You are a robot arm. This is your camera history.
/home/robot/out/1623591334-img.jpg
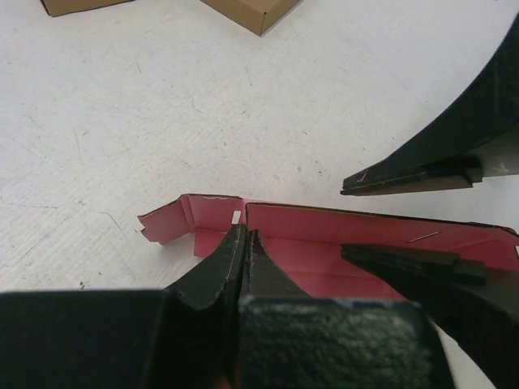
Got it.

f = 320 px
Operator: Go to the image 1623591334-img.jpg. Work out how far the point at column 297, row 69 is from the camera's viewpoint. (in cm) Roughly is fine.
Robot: 31cm, roughly.
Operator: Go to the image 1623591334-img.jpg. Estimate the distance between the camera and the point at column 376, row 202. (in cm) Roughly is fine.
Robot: It's 26cm away.
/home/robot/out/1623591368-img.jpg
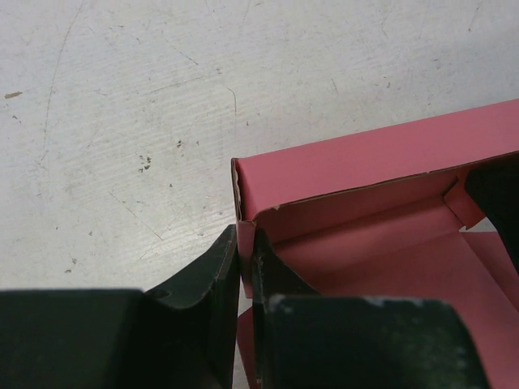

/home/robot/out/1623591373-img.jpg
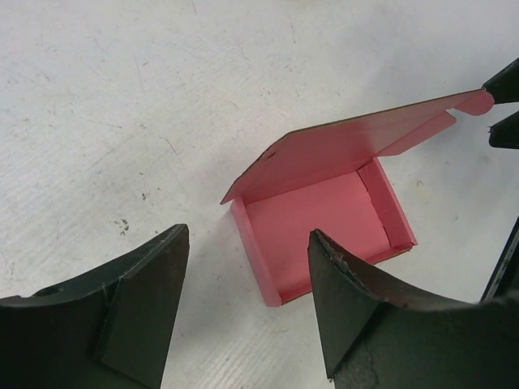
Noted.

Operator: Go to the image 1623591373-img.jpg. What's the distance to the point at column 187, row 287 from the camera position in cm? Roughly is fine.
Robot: About 22cm.
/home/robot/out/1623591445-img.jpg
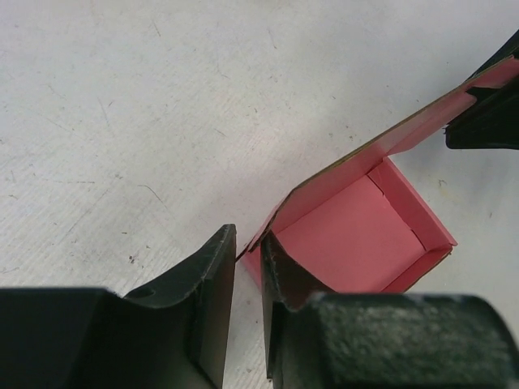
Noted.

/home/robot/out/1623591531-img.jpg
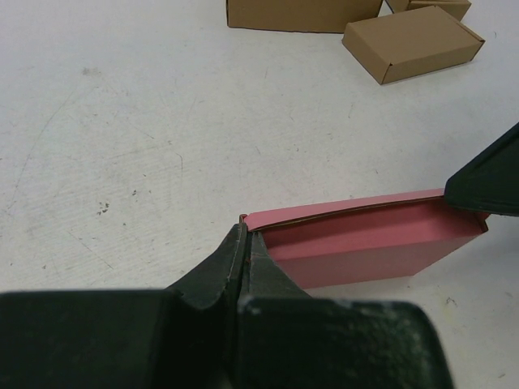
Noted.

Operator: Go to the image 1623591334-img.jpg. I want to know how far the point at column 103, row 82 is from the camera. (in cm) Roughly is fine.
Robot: That's 27cm.
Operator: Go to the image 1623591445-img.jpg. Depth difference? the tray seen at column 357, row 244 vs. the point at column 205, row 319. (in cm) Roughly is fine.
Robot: Just about 16cm.
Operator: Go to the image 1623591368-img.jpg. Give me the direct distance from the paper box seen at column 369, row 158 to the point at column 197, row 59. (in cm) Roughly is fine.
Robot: Somewhere around 16cm.
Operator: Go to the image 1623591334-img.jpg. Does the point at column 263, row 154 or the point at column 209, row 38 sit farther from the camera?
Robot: Probably the point at column 209, row 38.
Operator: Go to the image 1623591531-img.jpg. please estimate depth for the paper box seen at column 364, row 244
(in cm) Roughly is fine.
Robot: 16cm, roughly.
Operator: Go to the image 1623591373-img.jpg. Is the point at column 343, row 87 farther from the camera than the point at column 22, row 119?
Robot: yes
